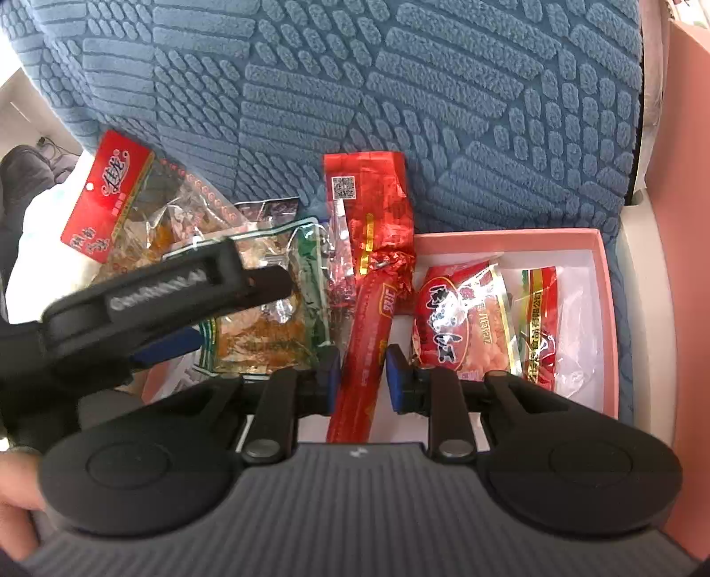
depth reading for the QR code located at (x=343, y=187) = 6.8 in
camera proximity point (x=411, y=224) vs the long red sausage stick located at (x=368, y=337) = The long red sausage stick located at (x=368, y=337)
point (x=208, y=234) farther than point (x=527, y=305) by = 2.4 in
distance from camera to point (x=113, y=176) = 7.4 in
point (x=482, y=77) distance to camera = 4.2 in
